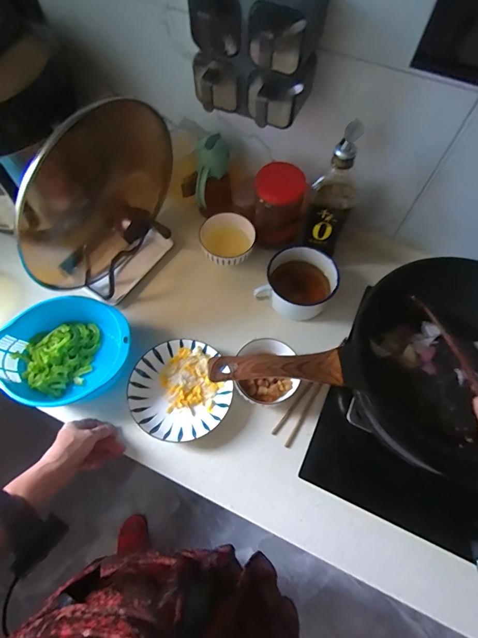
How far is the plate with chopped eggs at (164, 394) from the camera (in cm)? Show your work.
Edge pixels: (126, 391), (233, 391)
Real size ≈ 18.9 cm
Apparent size = 233 - 126 = 107 px
Focal length ≈ 360 px
Depth = focal length × real size / apparent size = 360 × 18.9 / 107 = 63.6 cm
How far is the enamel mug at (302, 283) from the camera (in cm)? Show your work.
Edge pixels: (317, 250), (282, 316)
Real size ≈ 14.8 cm
Apparent size = √((317 - 282)² + (316 - 250)²) = 75 px
Depth = focal length × real size / apparent size = 360 × 14.8 / 75 = 71.0 cm
